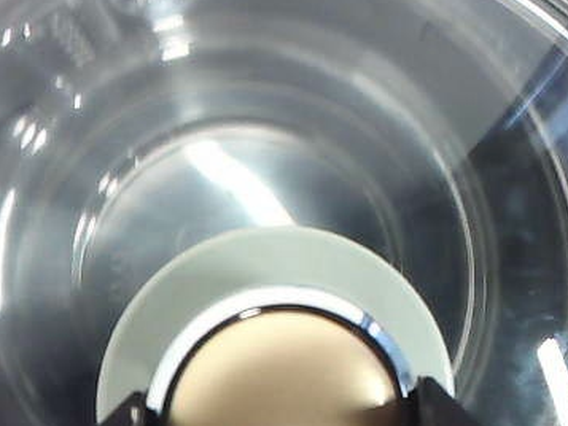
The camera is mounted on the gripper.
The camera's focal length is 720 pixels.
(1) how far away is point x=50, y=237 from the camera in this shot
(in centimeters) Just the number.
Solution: 27.9
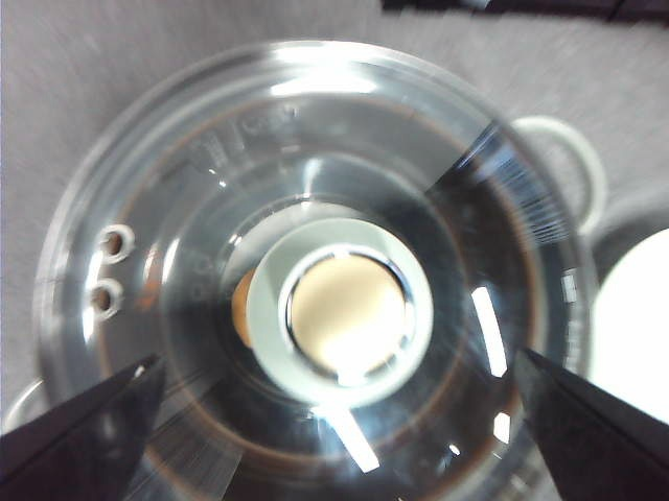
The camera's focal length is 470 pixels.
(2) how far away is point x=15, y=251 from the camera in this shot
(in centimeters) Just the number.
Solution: 33.2
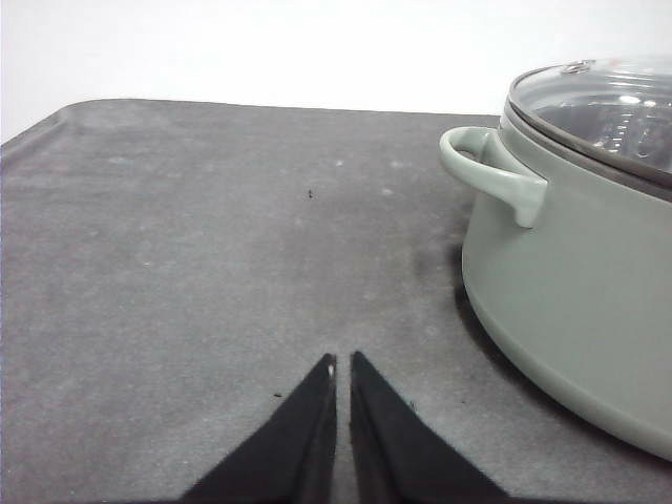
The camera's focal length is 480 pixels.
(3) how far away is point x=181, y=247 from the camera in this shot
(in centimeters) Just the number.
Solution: 38.0
